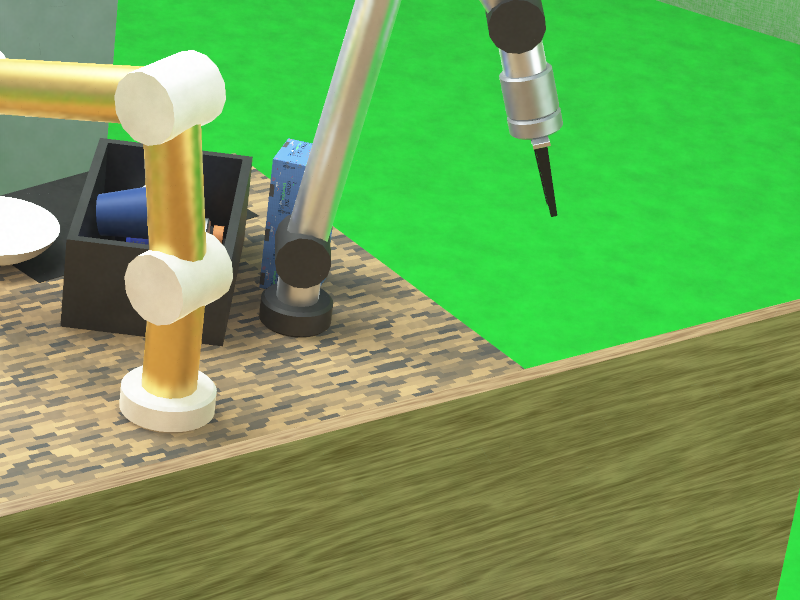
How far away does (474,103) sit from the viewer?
19.446 feet

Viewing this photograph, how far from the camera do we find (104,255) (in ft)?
10.990

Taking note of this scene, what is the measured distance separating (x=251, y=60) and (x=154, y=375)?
285.9cm

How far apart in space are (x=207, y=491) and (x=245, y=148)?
3.084m

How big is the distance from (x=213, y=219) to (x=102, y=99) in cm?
55.5

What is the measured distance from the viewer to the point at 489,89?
19.700 feet

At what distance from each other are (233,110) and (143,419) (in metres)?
2.604

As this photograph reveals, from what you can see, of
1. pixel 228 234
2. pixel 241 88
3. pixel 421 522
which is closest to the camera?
pixel 421 522

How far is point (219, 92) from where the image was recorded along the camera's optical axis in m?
3.090

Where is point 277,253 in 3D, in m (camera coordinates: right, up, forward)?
(-0.150, 0.057, 3.396)

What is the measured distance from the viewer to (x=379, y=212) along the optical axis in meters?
5.399

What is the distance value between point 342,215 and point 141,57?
0.801 metres

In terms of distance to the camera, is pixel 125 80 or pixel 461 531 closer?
pixel 461 531

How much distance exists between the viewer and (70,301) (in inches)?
133.09

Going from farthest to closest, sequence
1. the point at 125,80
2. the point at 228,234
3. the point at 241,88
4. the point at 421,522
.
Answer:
the point at 241,88 > the point at 228,234 > the point at 125,80 > the point at 421,522

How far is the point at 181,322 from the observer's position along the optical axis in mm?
3160

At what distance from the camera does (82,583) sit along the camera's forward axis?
2.503 metres

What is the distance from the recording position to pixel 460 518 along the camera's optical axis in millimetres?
2771

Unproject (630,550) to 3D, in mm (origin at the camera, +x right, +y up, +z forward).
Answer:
(245, -267, 2957)

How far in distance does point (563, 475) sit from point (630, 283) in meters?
2.443

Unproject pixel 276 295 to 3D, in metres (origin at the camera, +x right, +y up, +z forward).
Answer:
(-0.154, 0.006, 3.462)

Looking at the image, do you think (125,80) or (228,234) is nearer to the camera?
(125,80)

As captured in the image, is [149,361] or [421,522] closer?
[421,522]
